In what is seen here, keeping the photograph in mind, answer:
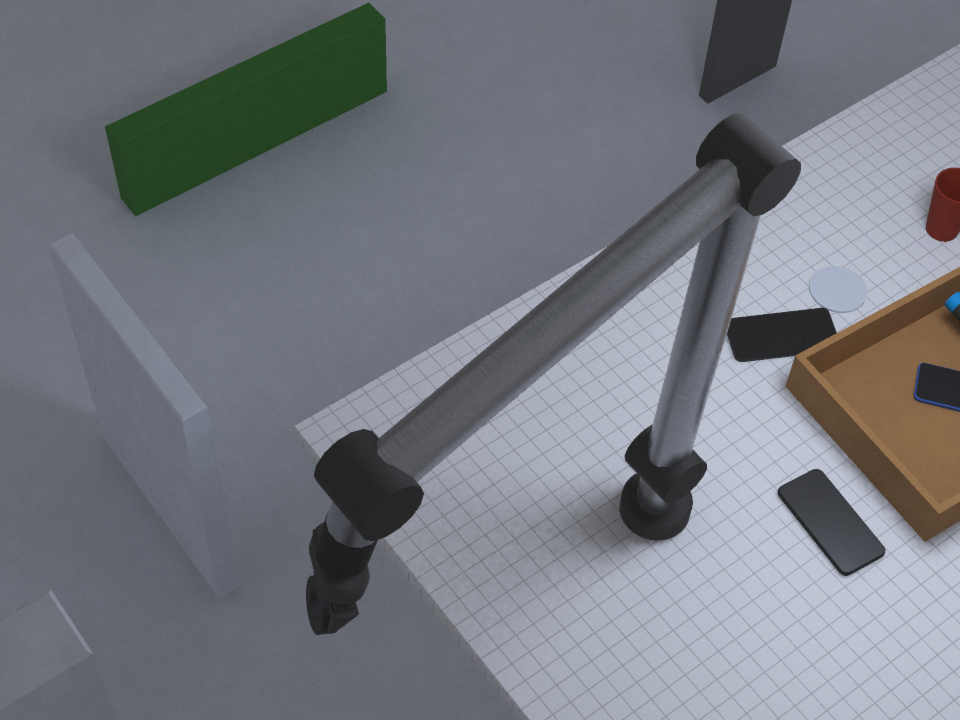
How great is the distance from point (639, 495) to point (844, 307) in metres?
0.493

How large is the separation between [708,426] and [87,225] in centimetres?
187.8

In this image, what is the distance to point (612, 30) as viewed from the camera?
13.474ft

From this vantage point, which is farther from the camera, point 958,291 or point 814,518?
point 958,291

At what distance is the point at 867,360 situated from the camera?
93.42 inches

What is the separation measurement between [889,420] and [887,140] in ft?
1.813

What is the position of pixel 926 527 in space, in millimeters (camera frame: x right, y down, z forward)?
(597, 224, 2182)

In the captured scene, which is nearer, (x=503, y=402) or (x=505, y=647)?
(x=503, y=402)

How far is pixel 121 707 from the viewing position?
3.009m

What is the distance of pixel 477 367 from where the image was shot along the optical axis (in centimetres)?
158.2

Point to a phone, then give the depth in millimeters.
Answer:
(778, 333), 2390 millimeters

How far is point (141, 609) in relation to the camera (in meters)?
3.127

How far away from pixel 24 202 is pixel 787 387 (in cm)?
205.8

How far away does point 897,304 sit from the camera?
2344 millimetres

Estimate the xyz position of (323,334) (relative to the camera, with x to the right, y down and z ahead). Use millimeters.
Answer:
(-338, -55, 3523)

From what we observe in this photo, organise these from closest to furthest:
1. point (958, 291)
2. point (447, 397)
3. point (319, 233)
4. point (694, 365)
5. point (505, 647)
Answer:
1. point (447, 397)
2. point (694, 365)
3. point (505, 647)
4. point (958, 291)
5. point (319, 233)

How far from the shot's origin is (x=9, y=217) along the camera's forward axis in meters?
3.688

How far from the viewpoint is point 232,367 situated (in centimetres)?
346.5
